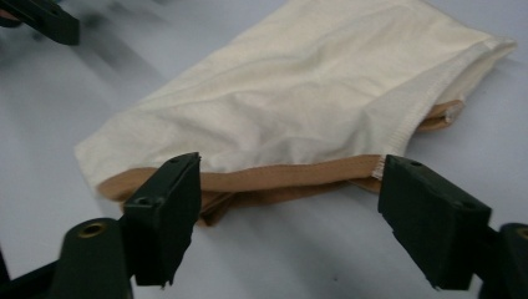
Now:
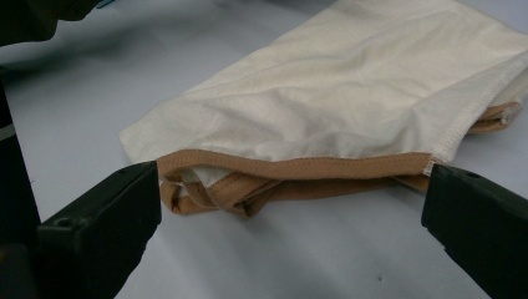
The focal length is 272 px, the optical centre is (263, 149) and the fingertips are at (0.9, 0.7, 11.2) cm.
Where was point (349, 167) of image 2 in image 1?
[301, 174]
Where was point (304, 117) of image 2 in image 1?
[259, 123]
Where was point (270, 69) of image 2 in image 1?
[227, 72]
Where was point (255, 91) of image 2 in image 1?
[211, 97]
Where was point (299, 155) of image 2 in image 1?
[252, 164]
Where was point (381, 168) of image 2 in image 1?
[333, 173]
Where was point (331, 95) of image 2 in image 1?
[288, 98]
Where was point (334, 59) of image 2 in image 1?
[290, 59]
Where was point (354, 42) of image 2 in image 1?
[311, 41]
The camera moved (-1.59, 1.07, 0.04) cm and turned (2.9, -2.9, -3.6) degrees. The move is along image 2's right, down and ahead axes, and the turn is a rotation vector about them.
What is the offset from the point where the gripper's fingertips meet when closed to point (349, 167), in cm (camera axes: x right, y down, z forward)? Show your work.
Same point in image 1: (301, 174)
Lens distortion: small
Corrected for the turn = (301, 174) rotated by (-2.9, 2.9, 3.6) degrees = (313, 191)
Parallax in x = 313 − 349 = -36 px
Pixels from centre = 313 − 263 = 50 px
Depth = (focal length × move right − pixels from centre × move ahead) ÷ parallax = (272 × (-1.59) − 50 × 0.04) ÷ (-36) = (-432.48 − 2) ÷ (-36) = -434.48 ÷ (-36) = 12.1 cm
Right of the camera = (x − centre x) × depth ÷ focal length = (349 − 263) × 12.1 ÷ 272 = 3.8 cm
Down from the camera = (y − centre y) × depth ÷ focal length = (167 − 149) × 12.1 ÷ 272 = 0.8 cm
From the fingertips = (right, down, depth) − fingertips = (3.8, 0.8, 12.1) − (0.9, 0.7, 11.2) = (2.9, 0.1, 0.9) cm
Is that point where the fingertips would close? maybe
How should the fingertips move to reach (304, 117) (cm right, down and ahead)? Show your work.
Same point in image 1: (259, 123)
Lens distortion: small
Corrected for the turn = (259, 123) rotated by (-2.9, 2.9, 3.6) degrees = (274, 137)
Parallax in x = 274 − 304 = -30 px
Pixels from centre = 274 − 263 = 11 px
Depth = (focal length × move right − pixels from centre × move ahead) ÷ parallax = (272 × (-1.59) − 11 × 0.04) ÷ (-30) = (-432.48 − 0.44) ÷ (-30) = -432.92 ÷ (-30) = 14.4 cm
Right of the camera = (x − centre x) × depth ÷ focal length = (304 − 263) × 14.4 ÷ 272 = 2.2 cm
Down from the camera = (y − centre y) × depth ÷ focal length = (117 − 149) × 14.4 ÷ 272 = -1.7 cm
From the fingertips = (right, down, depth) − fingertips = (2.2, -1.7, 14.4) − (0.9, 0.7, 11.2) = (1.3, -2.4, 3.2) cm
Is that point where the fingertips would close? no
